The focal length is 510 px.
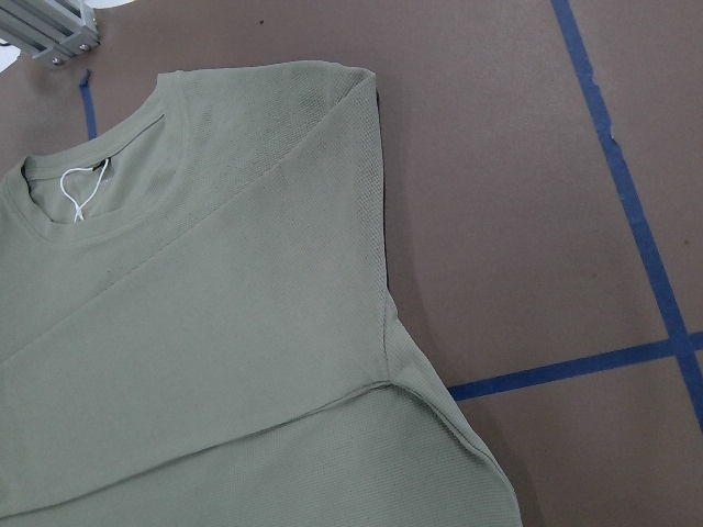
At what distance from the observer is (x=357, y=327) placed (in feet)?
1.155

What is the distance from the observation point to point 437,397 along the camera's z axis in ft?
1.050

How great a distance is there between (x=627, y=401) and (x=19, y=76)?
600 mm

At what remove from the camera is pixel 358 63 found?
0.387 m

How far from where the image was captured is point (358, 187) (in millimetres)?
364

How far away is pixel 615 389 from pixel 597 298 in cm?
5.5

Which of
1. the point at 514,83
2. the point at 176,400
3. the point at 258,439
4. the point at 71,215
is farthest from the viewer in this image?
the point at 71,215

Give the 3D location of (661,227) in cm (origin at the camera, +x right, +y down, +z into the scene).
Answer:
(18.7, -2.1, 30.7)

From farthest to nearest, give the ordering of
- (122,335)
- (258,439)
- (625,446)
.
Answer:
(122,335) → (258,439) → (625,446)

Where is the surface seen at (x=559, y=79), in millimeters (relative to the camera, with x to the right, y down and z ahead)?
(138, -121, 338)

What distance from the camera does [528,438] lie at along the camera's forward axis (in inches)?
12.43

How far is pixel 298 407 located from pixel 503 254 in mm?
178

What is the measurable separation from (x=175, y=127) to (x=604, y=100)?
331mm

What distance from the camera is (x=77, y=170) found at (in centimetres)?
46.1

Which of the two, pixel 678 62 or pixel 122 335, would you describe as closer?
pixel 678 62

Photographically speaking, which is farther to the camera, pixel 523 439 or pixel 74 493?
pixel 74 493

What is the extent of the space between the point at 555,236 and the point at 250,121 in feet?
0.814

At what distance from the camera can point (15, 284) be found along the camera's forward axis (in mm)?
470

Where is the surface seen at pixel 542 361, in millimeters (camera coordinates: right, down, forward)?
(119, 63, 319)

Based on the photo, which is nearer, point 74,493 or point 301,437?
point 301,437

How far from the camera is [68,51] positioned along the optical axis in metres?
0.468

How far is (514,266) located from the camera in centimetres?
33.2

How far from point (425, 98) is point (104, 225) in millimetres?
294
